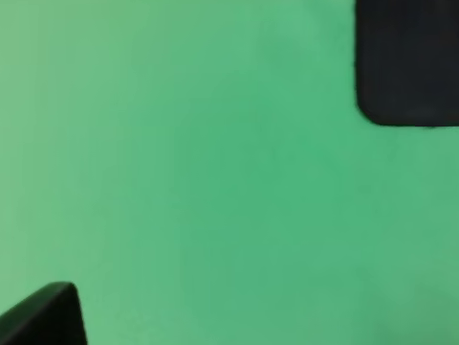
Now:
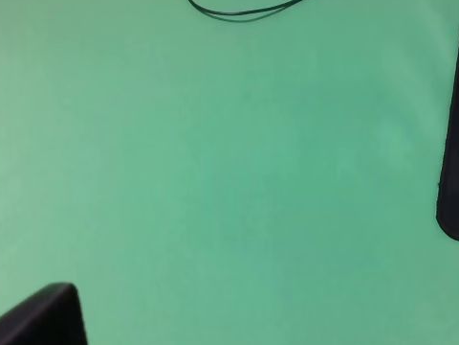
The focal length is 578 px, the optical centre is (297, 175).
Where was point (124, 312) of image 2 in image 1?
[45, 281]
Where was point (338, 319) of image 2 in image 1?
[270, 239]
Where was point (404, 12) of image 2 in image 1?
out of view
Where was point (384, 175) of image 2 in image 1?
[292, 65]
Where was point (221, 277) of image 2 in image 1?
[138, 221]
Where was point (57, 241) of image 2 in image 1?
out of view
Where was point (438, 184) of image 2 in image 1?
[353, 64]
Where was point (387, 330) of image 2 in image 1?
[322, 238]
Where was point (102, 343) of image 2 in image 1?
hidden
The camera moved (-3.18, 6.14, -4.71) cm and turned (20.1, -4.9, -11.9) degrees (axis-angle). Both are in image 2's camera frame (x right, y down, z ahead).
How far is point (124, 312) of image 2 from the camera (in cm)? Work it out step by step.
Match in image 1: (45, 281)
Lens distortion: small
With the camera's turn undone = (45, 281) rotated by (-20.1, 4.9, 11.9) degrees = (36, 447)
Parallax in y = 447 - 312 = 135 px
Pixels from centre = 447 - 175 = 272 px
Depth = (focal length × move down - pixels from centre × move ahead) / parallax = (578 × 6.14 - 272 × (-4.71)) / 135 = (3548.92 - (-1281.12)) / 135 = 4830.04 / 135 = 35.8 cm
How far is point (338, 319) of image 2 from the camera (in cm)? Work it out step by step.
Match in image 1: (270, 239)
Lens distortion: small
With the camera's turn undone = (270, 239) rotated by (-20.1, 4.9, 11.9) degrees = (283, 458)
Parallax in y = 458 - 319 = 139 px
Pixels from centre = 458 - 175 = 283 px
Depth = (focal length × move down - pixels from centre × move ahead) / parallax = (578 × 6.14 - 283 × (-4.71)) / 139 = (3548.92 - (-1332.93)) / 139 = 4881.85 / 139 = 35.1 cm
